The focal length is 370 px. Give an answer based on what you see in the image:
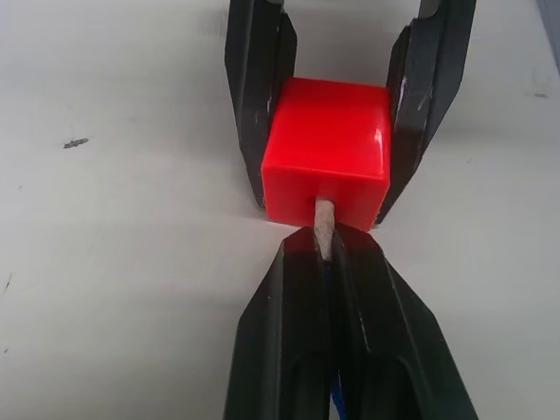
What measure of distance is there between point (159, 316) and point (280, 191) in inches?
1.83

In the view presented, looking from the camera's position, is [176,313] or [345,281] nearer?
[345,281]

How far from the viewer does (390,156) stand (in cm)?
9.4

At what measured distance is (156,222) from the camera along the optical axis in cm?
11.3

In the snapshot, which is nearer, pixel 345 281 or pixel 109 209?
pixel 345 281

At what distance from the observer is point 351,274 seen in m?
0.07

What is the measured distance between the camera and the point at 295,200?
0.10 metres

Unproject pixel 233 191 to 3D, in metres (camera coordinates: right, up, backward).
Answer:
(-0.014, 0.006, -0.116)

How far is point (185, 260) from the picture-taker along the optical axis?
107 millimetres

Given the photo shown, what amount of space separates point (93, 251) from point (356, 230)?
76mm

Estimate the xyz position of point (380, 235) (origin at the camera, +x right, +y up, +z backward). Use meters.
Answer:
(0.030, -0.008, -0.110)

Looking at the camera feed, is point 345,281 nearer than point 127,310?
Yes

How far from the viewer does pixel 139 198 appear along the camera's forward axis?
0.384 ft

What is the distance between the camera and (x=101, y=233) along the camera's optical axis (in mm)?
112

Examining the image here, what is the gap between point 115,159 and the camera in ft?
0.41

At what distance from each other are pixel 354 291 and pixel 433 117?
0.05m

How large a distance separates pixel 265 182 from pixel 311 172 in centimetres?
1.3

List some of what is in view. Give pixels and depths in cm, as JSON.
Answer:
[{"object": "red block", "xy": [328, 151], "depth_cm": 8.8}]
